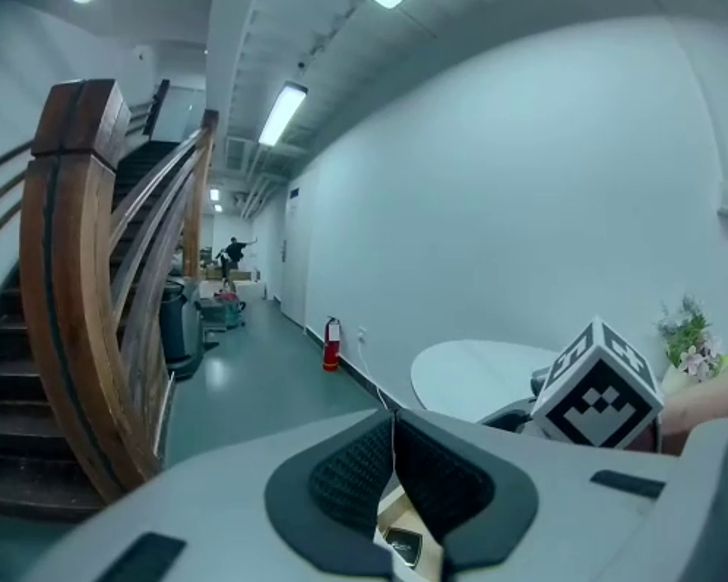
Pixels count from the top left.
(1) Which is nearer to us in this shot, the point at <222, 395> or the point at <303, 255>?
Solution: point at <222, 395>
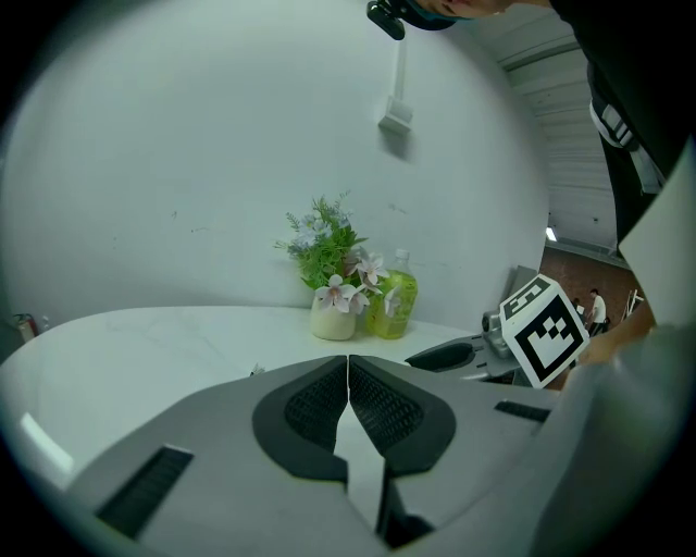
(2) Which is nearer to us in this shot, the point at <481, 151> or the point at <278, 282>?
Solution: point at <278, 282>
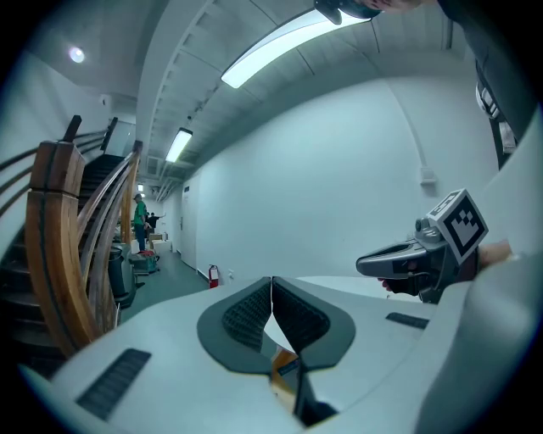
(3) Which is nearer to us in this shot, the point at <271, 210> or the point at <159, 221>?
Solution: point at <271, 210>
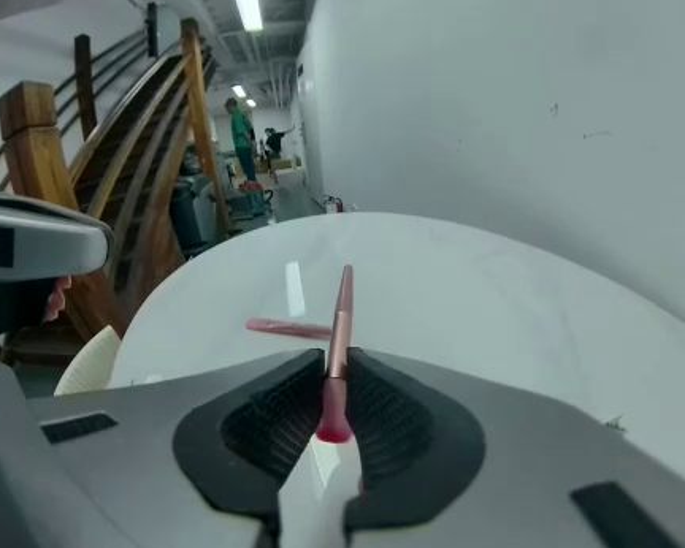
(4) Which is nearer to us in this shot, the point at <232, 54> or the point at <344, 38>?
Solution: point at <344, 38>
